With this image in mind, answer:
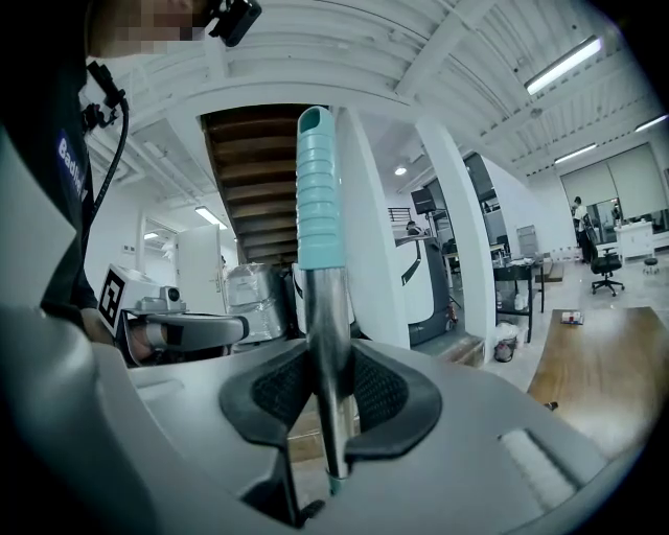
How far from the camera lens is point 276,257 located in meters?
2.584

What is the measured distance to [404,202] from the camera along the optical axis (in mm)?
7934

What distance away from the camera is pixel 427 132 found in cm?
126.0

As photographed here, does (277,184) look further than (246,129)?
Yes

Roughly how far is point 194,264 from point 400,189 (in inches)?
359.16

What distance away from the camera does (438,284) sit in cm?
141.7

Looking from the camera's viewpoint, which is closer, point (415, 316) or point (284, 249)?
point (415, 316)

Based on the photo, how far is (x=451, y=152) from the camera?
1.122 metres

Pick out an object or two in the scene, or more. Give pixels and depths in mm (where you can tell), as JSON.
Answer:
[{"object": "ribbed teal grip", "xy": [315, 177]}, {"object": "bare metal shaft", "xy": [328, 366], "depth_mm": 77}]

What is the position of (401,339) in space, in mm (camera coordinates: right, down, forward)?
(484, 567, 1035)

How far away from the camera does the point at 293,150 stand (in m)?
1.484

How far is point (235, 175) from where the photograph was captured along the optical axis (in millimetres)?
1447

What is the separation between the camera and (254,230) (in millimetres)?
2081

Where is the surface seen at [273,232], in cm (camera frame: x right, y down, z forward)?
(-97.8, -45.5, 236.9)

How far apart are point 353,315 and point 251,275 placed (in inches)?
49.15

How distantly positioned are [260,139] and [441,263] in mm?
2309

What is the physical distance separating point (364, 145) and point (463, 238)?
1202 mm

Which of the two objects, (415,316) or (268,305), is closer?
(415,316)
